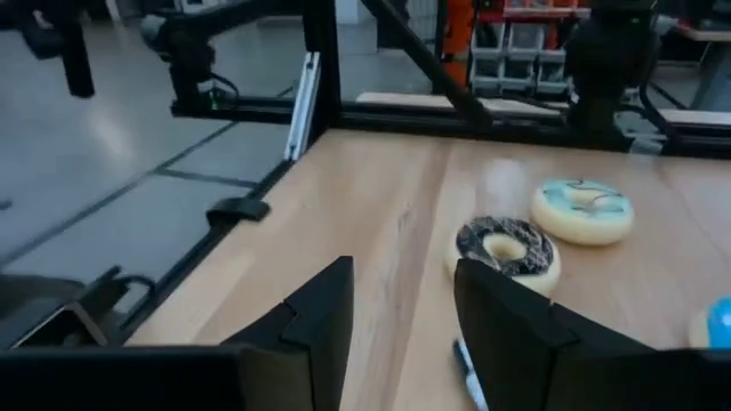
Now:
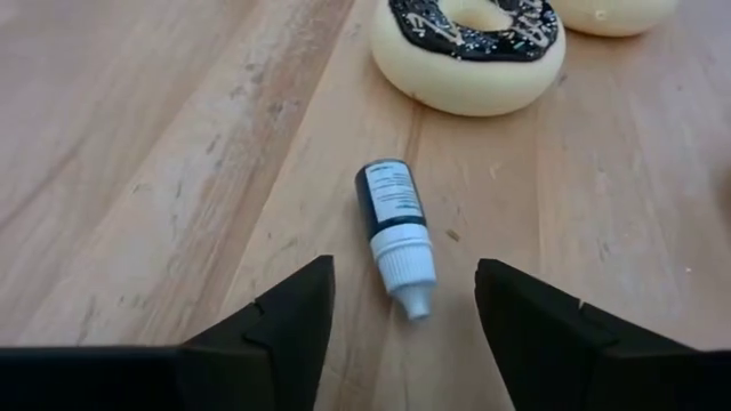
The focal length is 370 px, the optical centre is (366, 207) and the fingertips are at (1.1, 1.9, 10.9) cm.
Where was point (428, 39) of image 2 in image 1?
[481, 266]
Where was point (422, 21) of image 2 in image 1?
[476, 257]
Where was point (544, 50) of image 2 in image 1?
[547, 267]
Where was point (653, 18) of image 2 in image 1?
[618, 235]
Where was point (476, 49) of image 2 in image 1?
[508, 272]
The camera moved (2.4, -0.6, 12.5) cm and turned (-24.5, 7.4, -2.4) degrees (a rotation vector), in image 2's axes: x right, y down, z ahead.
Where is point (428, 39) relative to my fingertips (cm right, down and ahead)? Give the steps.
Same point in image 1: (481, 266)
Lens distortion: small
Without the rotation = (481, 266) rotated by (24.5, -7.4, 2.4) degrees = (432, 109)
Disparity in y = 109 - 39 = 70 px
Pixels from centre = 109 - 207 = -98 px
Depth = (focal length * move down - pixels from centre * move ahead) / disparity = (370 * (-0.6) - (-98) * 12.5) / 70 = (-222 - (-1225)) / 70 = 1003 / 70 = 14.3 cm
Right of the camera = (x - centre x) * depth / focal length = (428 - 366) * 14.3 / 370 = 2.4 cm
Down from the camera = (y - centre y) * depth / focal length = (39 - 207) * 14.3 / 370 = -6.5 cm
Offset = (right, down, depth) - fingertips = (2.4, -6.5, 14.3) - (1.1, 1.9, 10.9) = (1.3, -8.4, 3.4) cm
If I closed now, would that point be between the fingertips? no
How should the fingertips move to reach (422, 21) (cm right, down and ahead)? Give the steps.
Same point in image 1: (476, 257)
Lens distortion: small
Without the rotation = (476, 257) rotated by (24.5, -7.4, 2.4) degrees = (429, 100)
Disparity in y = 100 - 21 = 79 px
Pixels from centre = 100 - 207 = -107 px
Depth = (focal length * move down - pixels from centre * move ahead) / disparity = (370 * (-0.6) - (-107) * 12.5) / 79 = (-222 - (-1337.5)) / 79 = 1115.5 / 79 = 14.1 cm
Right of the camera = (x - centre x) * depth / focal length = (422 - 366) * 14.1 / 370 = 2.1 cm
Down from the camera = (y - centre y) * depth / focal length = (21 - 207) * 14.1 / 370 = -7.1 cm
Offset = (right, down, depth) - fingertips = (2.1, -7.1, 14.1) - (1.1, 1.9, 10.9) = (1.0, -9.0, 3.2) cm
If I closed now, would that point be between the fingertips? no
